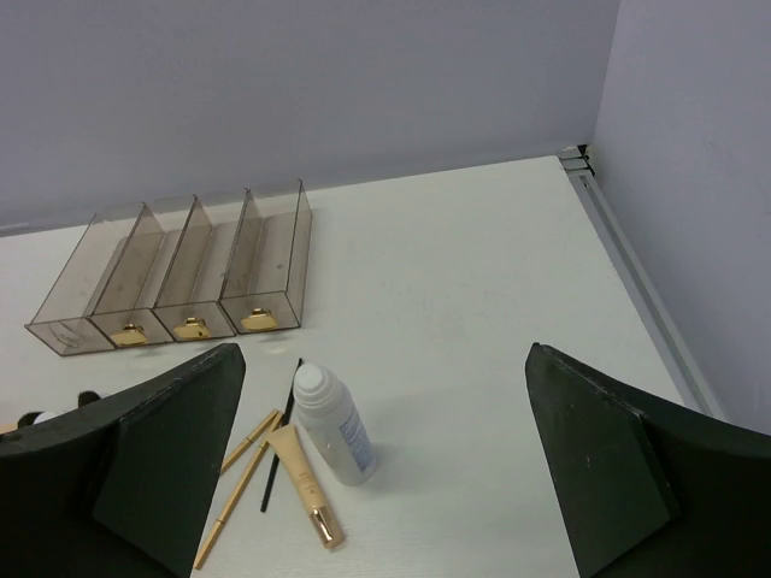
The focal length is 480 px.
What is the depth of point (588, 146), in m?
0.76
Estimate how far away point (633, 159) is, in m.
0.61
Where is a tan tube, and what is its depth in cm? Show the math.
Position in the image: (284, 440)
Endpoints: (278, 429), (336, 544)
Span in the image = sqrt((336 - 278)**2 + (544 - 429)**2) = 129 px
Real span ~ 12.3 cm
Depth = focal length * real span / span in the image = 480 * 12.3 / 129 = 45.8 cm
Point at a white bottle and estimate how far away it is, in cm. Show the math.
Position in the image: (325, 408)
Endpoints: (309, 435), (357, 411)
Span in the image = sqrt((357 - 309)**2 + (435 - 411)**2) = 54 px
Real span ~ 4.0 cm
Depth = focal length * real span / span in the image = 480 * 4.0 / 54 = 35.6 cm
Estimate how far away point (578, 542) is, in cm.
10.8
